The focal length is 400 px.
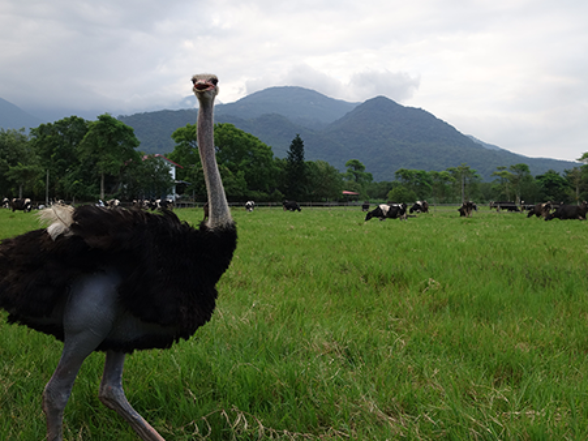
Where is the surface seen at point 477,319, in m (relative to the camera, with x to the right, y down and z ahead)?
(1.86, 1.00, 3.88)

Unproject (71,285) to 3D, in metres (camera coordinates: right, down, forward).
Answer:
(-1.14, 0.33, 2.15)

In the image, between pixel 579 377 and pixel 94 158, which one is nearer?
pixel 579 377

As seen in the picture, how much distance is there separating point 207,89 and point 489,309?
352 cm

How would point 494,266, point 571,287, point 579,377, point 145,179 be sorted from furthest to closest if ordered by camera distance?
1. point 145,179
2. point 494,266
3. point 571,287
4. point 579,377

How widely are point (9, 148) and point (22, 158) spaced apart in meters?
2.06

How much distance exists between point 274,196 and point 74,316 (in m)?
58.5

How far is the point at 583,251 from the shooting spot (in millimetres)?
7775

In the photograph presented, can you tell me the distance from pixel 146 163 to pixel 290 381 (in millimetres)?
50417

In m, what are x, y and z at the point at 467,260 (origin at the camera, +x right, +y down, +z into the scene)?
(3.11, 0.71, 6.89)

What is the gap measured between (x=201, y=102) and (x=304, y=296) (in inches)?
106

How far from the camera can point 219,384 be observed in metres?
2.77

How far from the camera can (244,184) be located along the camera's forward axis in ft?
171

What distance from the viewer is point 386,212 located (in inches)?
971

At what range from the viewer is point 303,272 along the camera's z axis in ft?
20.7

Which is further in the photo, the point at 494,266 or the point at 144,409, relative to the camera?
the point at 494,266

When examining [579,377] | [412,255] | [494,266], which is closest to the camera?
[579,377]

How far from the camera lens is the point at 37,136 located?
6473cm

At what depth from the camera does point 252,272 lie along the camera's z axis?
20.8ft

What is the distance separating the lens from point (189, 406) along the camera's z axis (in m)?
2.59

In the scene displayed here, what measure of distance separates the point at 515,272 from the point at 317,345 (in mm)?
4154

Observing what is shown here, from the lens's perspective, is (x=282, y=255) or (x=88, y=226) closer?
(x=88, y=226)

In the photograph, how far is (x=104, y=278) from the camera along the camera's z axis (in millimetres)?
2161
